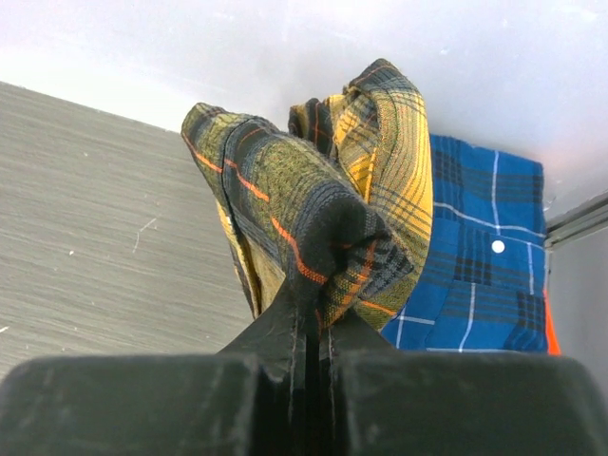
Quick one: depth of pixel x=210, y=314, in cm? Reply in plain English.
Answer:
The z-distance from the camera to pixel x=210, y=314 is 54 cm.
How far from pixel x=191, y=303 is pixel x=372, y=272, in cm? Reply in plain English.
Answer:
Between pixel x=372, y=272 and pixel x=191, y=303, the distance is 48 cm.
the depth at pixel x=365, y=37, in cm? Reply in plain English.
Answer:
Pixel x=365, y=37 lies at roughly 39 cm from the camera.
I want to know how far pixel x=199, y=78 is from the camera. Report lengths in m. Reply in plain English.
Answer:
Along the camera's viewing axis, pixel x=199, y=78 is 0.53 m out.
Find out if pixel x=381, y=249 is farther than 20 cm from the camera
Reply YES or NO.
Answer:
NO
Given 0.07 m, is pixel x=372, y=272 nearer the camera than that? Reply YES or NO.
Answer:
NO
